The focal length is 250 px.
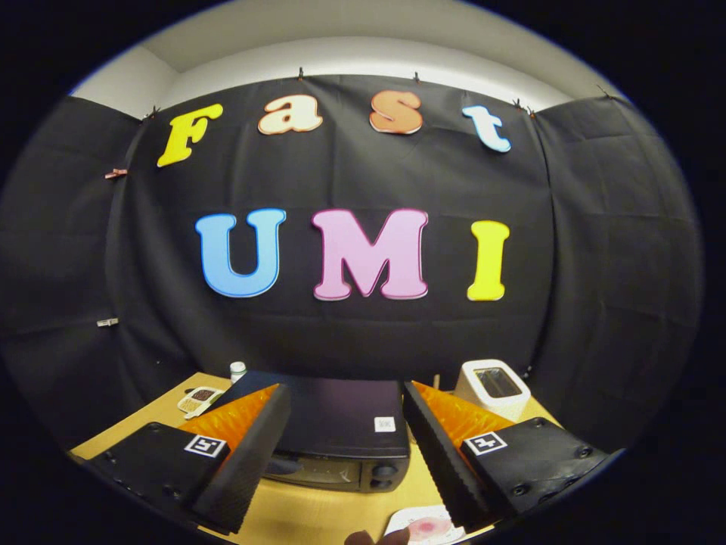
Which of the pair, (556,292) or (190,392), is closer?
(190,392)

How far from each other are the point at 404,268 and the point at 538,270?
561mm

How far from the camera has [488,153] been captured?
75.1 cm

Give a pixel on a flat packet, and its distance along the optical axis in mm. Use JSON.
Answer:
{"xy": [200, 400], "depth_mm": 516}

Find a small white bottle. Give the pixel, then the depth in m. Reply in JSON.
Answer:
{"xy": [237, 370], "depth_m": 0.509}

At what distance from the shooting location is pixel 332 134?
72.9cm

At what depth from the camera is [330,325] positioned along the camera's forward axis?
78.5 cm

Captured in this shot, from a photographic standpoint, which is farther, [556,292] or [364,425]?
[556,292]

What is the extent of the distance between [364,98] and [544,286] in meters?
1.088

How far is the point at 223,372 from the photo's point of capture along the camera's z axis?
0.778 m

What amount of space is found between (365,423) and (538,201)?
3.385 feet

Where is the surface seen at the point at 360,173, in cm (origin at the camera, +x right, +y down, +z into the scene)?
(-0.5, -36.7, 74.7)

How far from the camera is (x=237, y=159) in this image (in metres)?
0.718

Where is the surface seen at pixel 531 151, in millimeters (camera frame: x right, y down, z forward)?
(727, -599, 751)

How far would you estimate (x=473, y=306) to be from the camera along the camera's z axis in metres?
0.798

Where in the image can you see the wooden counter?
(313, 515)

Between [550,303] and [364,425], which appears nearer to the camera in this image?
[364,425]

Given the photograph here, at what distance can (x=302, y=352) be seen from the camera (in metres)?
0.790

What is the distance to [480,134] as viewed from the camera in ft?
2.437

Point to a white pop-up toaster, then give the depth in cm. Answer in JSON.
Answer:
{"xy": [493, 387], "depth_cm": 44.5}

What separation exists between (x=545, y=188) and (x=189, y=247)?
1.431 meters

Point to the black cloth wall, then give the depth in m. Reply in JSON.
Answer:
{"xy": [343, 333], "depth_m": 0.788}
